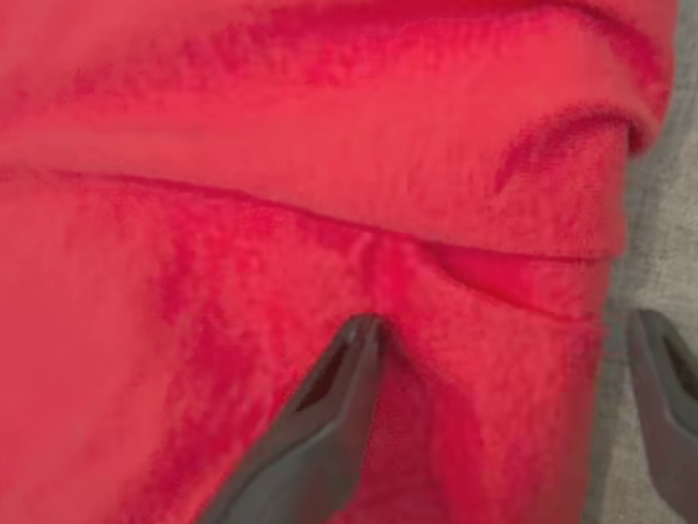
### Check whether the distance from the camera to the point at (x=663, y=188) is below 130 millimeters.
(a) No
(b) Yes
(b) Yes

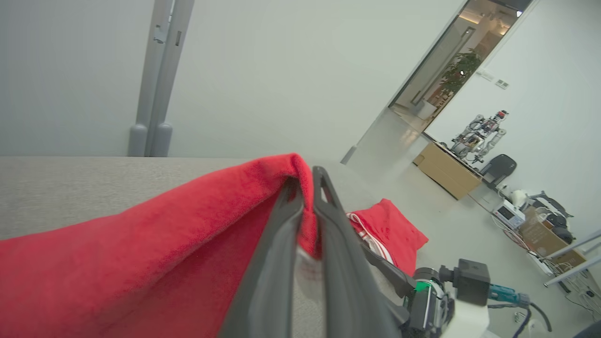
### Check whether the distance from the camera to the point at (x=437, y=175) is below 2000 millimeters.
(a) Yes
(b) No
(b) No

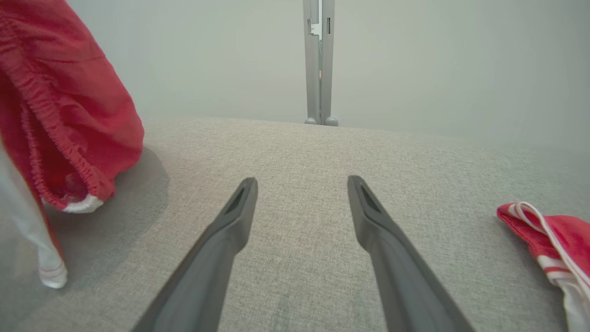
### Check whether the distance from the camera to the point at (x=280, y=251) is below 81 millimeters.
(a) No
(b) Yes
(a) No

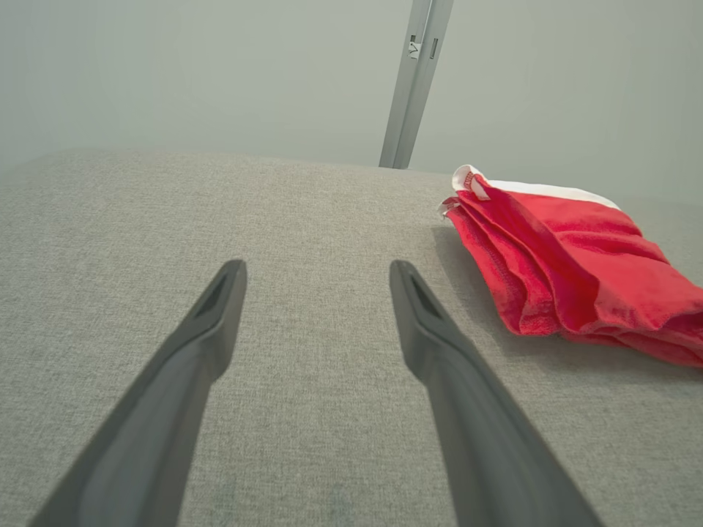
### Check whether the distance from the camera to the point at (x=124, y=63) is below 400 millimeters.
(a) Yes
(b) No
(b) No

